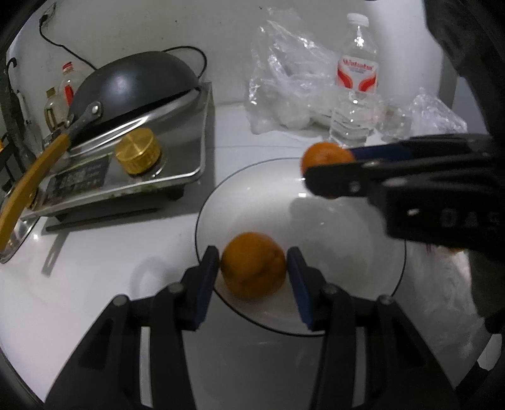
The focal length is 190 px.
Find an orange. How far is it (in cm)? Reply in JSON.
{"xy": [253, 262], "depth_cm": 10.3}
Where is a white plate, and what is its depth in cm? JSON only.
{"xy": [341, 238], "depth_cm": 16.0}
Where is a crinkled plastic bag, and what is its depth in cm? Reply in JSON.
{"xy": [293, 68], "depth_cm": 23.8}
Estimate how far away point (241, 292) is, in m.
0.106
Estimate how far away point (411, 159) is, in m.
0.089
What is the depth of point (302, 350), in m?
0.102
